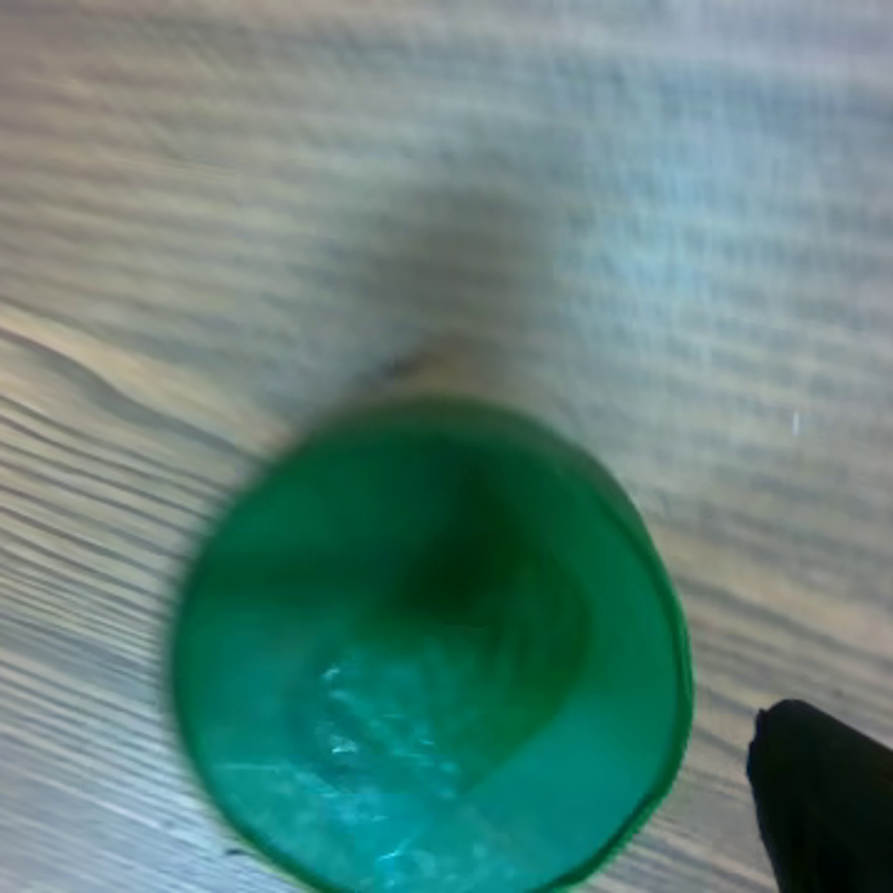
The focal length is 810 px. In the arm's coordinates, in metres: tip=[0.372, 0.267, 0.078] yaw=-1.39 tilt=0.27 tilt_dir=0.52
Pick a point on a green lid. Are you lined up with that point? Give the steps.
Green lid: pixel (435, 668)
Where the gripper would land: (387, 727)
Offset right in the image ≈ 0.006 m
Offset up in the image ≈ 0.008 m
Image right, in the arm's axes = (cos(yaw), sin(yaw)) = (cos(-1.39), sin(-1.39)) = (0.180, -0.984)
Image up, in the arm's axes = (-sin(yaw), cos(yaw)) = (0.984, 0.180)
Move = offset right × image right + offset up × image up = 0.006 × (0.180, -0.984) + 0.008 × (0.984, 0.180) = (0.009, -0.004) m
New position = tip + move = (0.372, 0.267) + (0.009, -0.004) = (0.381, 0.263) m
Distance to move = √(0.009² + (-0.004)²) = 0.010 m
Lined up (within 0.02 m)? 0.010 < 0.02, so yes
